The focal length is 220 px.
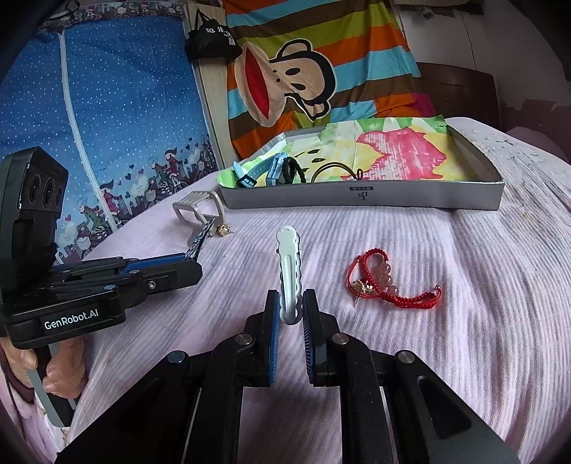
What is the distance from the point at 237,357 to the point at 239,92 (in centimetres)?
156.3

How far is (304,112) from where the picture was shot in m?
1.172

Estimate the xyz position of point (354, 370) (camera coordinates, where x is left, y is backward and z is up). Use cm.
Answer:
(-2.2, -6.0, -4.2)

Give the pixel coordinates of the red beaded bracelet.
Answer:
(389, 285)

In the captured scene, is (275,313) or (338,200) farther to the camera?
(338,200)

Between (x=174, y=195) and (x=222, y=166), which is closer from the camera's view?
(x=174, y=195)

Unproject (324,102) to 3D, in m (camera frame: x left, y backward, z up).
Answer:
(-0.235, -1.172, 0.868)

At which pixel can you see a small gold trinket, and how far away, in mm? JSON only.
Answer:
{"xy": [223, 229], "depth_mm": 223}

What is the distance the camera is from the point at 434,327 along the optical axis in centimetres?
9.4

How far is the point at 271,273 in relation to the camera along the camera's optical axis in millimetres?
166

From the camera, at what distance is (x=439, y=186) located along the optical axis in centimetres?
16.6

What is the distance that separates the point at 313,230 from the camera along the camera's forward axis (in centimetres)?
19.5

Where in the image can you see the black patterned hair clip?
(204, 235)

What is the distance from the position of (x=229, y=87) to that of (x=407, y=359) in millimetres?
1633

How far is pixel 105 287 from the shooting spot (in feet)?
0.267

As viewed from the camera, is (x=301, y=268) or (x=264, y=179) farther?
(x=264, y=179)

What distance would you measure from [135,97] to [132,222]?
852mm

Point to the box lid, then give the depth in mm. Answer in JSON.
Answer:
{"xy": [357, 200], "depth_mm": 210}

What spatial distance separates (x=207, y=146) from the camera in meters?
1.130

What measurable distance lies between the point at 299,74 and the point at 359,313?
5.111ft

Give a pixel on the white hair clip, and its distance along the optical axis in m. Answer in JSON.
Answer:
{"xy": [289, 275], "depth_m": 0.122}

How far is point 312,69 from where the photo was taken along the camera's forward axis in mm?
1132
